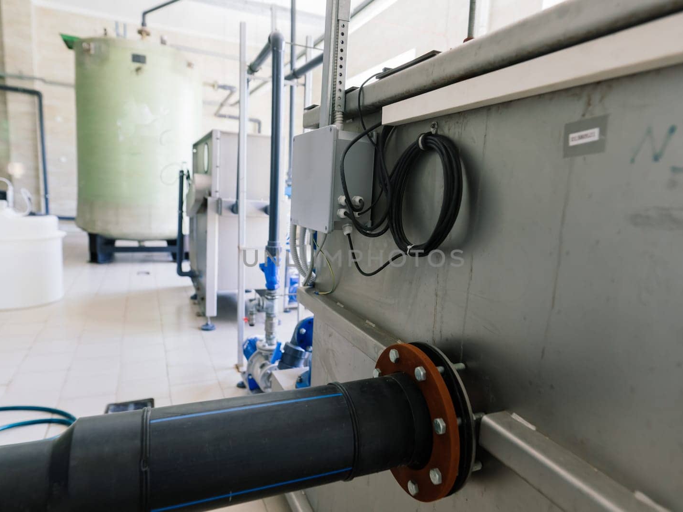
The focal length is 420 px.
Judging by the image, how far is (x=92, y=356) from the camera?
7.76 ft

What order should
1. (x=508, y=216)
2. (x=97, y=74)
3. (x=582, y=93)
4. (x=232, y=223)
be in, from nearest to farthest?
(x=582, y=93), (x=508, y=216), (x=232, y=223), (x=97, y=74)

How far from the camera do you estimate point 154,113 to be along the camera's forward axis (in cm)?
426

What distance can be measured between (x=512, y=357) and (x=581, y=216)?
0.20m

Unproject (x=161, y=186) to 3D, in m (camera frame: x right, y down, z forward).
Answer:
(-1.85, -0.71, 4.40)

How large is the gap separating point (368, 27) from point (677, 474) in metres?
4.92

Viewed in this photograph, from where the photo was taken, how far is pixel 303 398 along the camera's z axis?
0.58 m

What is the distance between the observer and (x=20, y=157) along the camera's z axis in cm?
582

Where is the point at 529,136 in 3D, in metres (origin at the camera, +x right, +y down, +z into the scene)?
(0.23, -0.15, 0.51)

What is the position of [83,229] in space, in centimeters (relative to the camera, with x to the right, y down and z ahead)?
(-273, -29, 456)

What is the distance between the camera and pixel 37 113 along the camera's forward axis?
19.0ft

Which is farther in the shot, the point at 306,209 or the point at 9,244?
the point at 9,244

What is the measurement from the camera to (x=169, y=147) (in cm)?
438

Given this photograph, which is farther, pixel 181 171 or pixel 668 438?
pixel 181 171

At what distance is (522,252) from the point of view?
0.53 metres

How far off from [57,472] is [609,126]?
67cm

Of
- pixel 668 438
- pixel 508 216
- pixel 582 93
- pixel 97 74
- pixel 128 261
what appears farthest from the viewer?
pixel 128 261

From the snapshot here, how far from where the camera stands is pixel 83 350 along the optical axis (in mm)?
2433

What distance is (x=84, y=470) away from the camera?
0.45 meters

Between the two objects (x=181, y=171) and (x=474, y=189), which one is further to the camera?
(x=181, y=171)

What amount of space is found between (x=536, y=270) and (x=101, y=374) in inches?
89.2

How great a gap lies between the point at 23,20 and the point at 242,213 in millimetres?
5629

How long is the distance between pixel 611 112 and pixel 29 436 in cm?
208
